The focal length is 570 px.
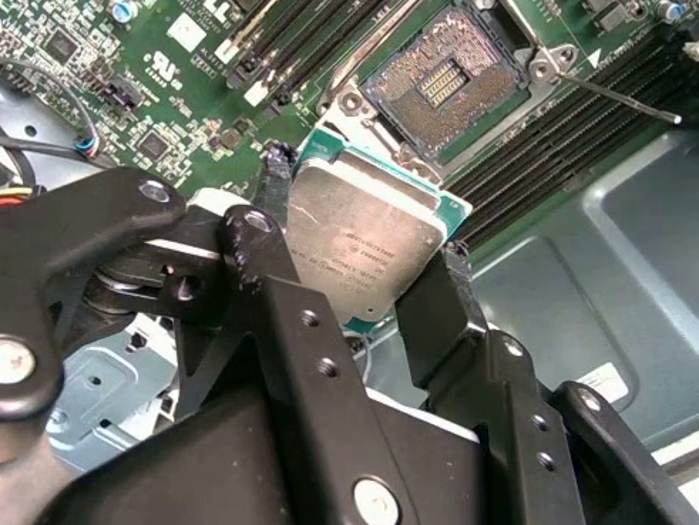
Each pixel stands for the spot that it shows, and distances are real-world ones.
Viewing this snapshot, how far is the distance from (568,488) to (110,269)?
3.35 inches

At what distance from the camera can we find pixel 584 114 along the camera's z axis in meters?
0.267

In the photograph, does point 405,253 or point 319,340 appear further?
point 405,253

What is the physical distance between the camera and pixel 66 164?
0.268m

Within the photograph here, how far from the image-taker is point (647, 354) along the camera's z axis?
208 mm

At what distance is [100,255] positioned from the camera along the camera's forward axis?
89 millimetres

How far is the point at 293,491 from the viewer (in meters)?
0.067

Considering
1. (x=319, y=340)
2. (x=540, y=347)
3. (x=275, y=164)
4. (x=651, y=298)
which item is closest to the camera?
(x=319, y=340)

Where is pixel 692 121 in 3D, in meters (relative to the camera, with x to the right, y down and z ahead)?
(0.160, -0.066, 0.270)

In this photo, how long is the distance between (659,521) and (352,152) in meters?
0.100

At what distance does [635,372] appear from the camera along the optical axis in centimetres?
20.7

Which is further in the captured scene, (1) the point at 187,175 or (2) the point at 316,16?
(1) the point at 187,175

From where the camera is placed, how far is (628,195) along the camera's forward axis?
10.77 inches

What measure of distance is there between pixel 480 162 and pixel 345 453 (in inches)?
9.17

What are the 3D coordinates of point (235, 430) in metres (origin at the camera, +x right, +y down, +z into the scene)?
(-0.015, 0.022, 0.072)

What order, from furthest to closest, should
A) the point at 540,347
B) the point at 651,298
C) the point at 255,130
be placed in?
1. the point at 255,130
2. the point at 540,347
3. the point at 651,298

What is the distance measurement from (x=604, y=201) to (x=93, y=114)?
25.1cm

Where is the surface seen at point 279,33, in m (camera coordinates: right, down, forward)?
(-0.030, -0.099, 0.241)

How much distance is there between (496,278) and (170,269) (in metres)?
0.220

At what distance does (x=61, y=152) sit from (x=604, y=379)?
0.253 meters

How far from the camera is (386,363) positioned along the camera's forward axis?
1.037ft

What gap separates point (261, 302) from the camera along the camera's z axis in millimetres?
89

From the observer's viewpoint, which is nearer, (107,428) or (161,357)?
(161,357)
